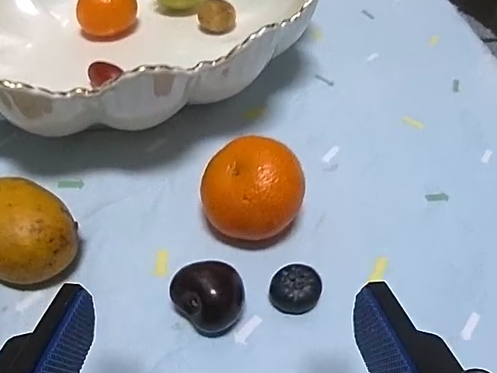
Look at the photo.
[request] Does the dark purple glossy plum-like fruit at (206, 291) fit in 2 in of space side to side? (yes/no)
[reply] yes
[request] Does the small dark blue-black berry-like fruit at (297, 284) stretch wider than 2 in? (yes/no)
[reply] no
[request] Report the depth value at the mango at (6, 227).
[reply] around 6.9 in
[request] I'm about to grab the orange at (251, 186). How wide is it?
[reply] around 1.7 in
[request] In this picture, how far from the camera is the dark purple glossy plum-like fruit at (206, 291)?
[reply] around 6.7 in
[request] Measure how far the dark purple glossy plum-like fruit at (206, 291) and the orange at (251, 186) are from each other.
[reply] around 1.9 in
